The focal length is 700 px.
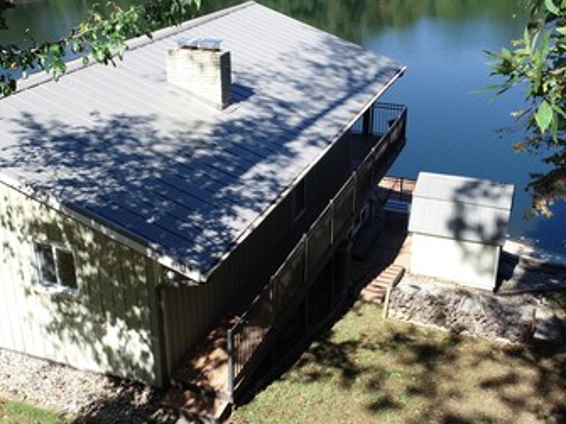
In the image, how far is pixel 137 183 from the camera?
39.7 feet

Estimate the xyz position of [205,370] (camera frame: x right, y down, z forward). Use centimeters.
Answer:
(-134, 273, 1236)

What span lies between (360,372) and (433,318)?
9.32 feet

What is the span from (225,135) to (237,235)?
359 cm

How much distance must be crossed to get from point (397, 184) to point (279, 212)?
408 inches

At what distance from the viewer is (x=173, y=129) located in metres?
14.1

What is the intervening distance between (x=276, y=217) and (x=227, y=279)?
2271 millimetres

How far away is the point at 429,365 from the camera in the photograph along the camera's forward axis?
14246 mm

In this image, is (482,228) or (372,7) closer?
(482,228)

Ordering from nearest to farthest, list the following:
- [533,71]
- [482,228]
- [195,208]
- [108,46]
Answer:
[533,71] → [108,46] → [195,208] → [482,228]

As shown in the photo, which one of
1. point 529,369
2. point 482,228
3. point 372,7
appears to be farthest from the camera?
point 372,7

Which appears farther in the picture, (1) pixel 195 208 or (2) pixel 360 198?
(2) pixel 360 198

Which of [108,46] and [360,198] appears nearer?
[108,46]

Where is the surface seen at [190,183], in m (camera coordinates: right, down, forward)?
(-1.64, -0.51, 12.47)

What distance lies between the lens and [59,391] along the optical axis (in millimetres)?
12683

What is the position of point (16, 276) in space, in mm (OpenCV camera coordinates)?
(-4788, 1142, 12787)

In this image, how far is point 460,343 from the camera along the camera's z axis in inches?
595

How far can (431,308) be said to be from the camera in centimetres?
1617

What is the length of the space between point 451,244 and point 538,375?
464 cm

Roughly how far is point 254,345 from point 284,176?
10.6 ft

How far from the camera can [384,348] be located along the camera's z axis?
14832 mm

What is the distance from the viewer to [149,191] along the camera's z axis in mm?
11974

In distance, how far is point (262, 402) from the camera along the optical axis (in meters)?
12.7
